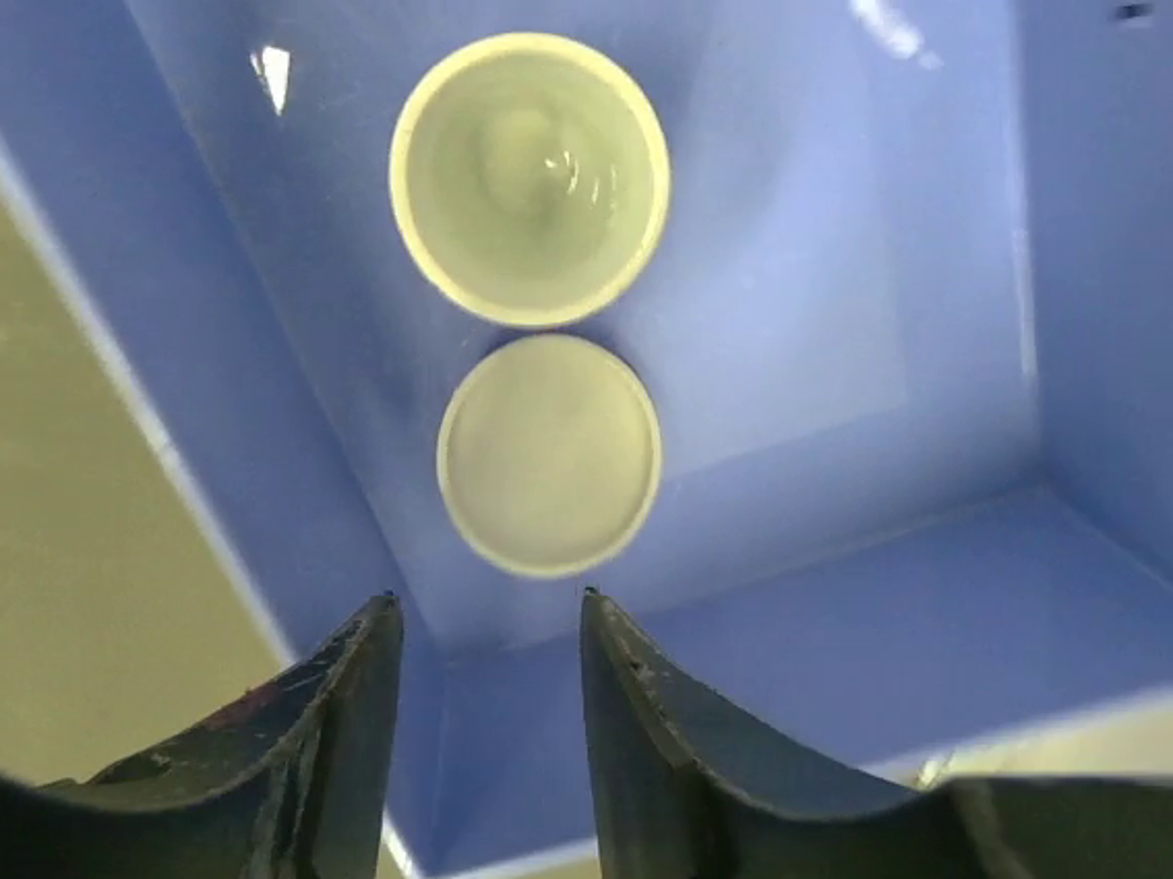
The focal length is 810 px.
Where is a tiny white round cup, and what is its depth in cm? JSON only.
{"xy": [532, 174], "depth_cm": 15.8}
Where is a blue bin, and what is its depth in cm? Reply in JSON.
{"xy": [894, 329], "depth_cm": 17.7}
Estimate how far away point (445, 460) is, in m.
0.186
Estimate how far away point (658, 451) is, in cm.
18.6
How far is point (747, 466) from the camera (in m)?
0.193
